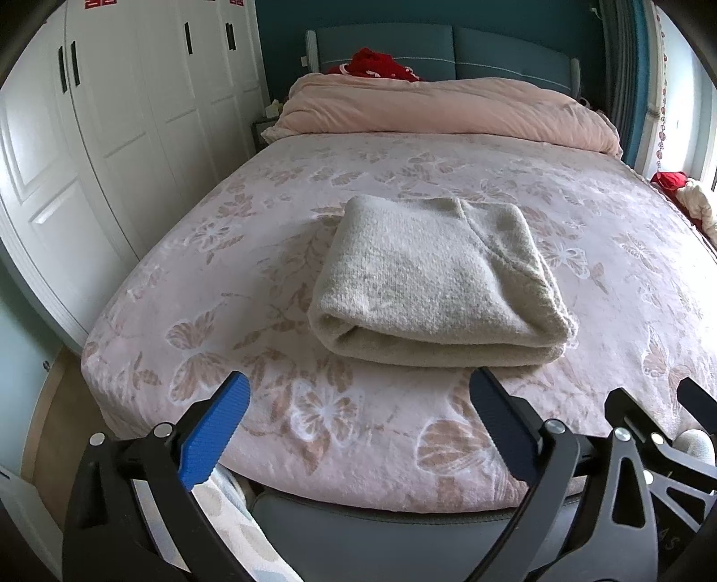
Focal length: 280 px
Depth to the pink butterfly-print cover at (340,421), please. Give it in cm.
Roughly 22.1 centimetres.
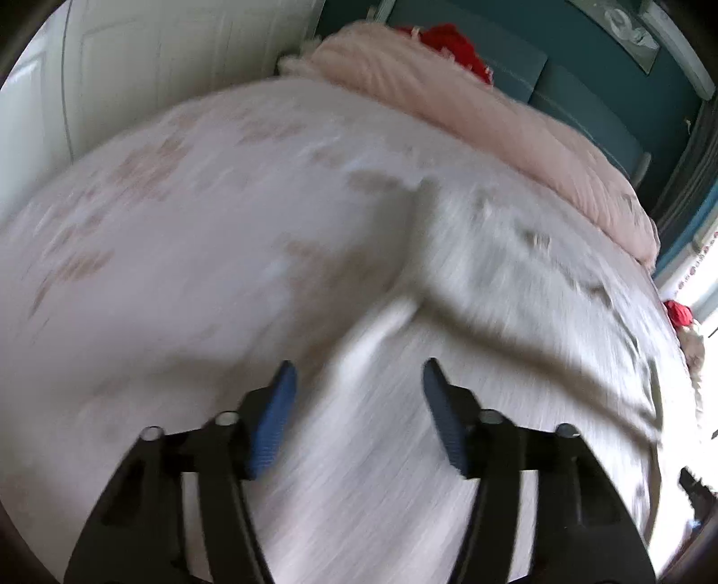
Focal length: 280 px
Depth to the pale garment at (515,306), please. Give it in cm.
Roughly 20.9 centimetres.
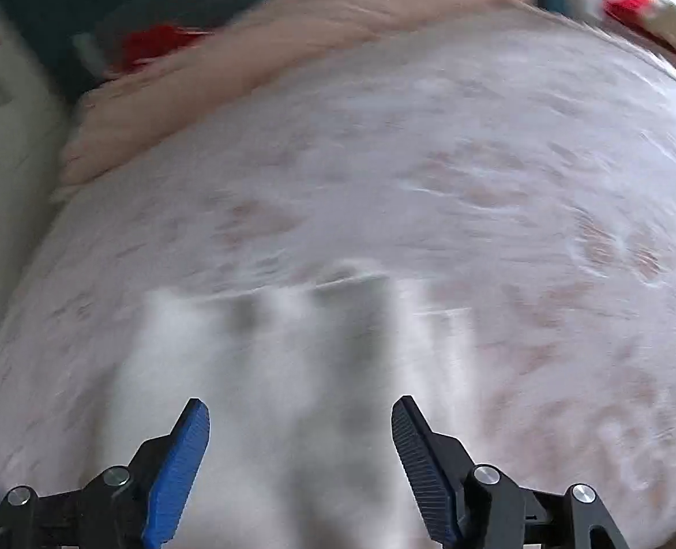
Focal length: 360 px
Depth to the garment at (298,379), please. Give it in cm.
Roughly 25.6 centimetres.
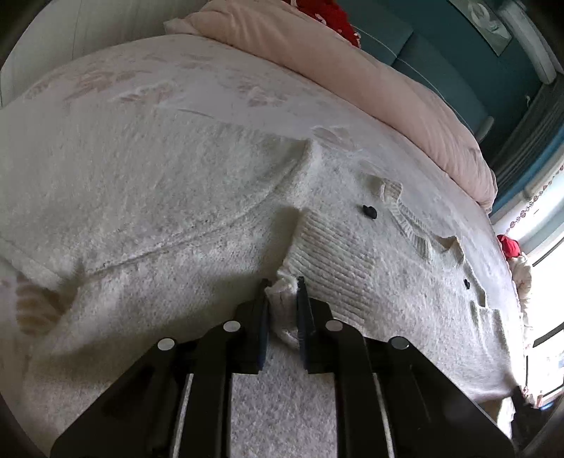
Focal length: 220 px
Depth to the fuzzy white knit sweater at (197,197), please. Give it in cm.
Roughly 12.1 centimetres.
